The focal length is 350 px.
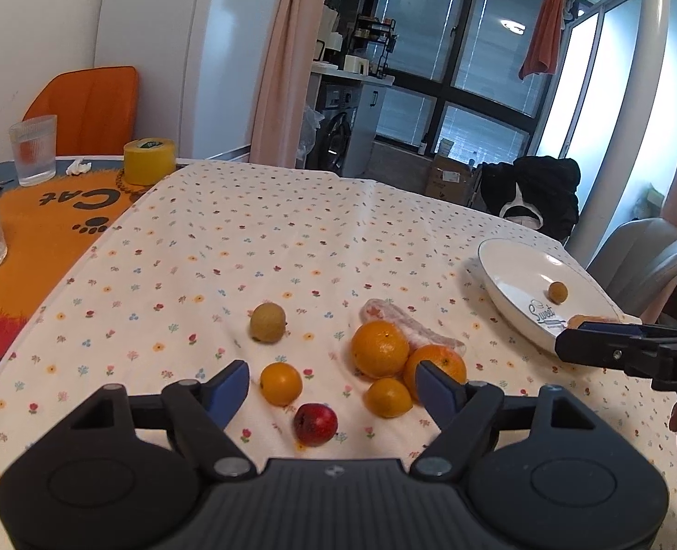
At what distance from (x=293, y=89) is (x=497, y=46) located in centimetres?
204.2

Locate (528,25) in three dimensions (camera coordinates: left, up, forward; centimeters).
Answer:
(-151.2, 199.1, 186.1)

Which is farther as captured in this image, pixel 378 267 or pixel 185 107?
pixel 185 107

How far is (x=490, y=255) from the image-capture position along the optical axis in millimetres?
371

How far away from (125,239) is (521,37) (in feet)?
9.815

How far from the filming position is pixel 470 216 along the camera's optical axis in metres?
0.566

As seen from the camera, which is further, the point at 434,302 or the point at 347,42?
the point at 347,42

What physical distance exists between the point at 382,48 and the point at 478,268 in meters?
2.685

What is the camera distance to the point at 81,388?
0.159 meters

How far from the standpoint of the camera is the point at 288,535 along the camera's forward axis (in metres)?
0.041

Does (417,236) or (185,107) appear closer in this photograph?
(417,236)

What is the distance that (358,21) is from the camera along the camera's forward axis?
2.264m

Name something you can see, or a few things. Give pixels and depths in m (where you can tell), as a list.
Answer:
- orange mat [37,216]
- peeled pomelo segment [411,327]: 0.251 m
- grey chair [637,258]
- yellow-green fruit [268,323]: 0.227 m
- yellow tape roll [149,161]: 0.396 m
- red apple [315,424]: 0.170 m

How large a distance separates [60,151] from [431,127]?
260.7 cm

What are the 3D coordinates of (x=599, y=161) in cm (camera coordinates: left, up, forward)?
(-109.7, 48.6, 107.4)

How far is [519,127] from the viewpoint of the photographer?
229.9 cm

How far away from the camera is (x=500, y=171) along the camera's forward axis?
1.179m

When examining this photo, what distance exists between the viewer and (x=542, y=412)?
0.072 meters
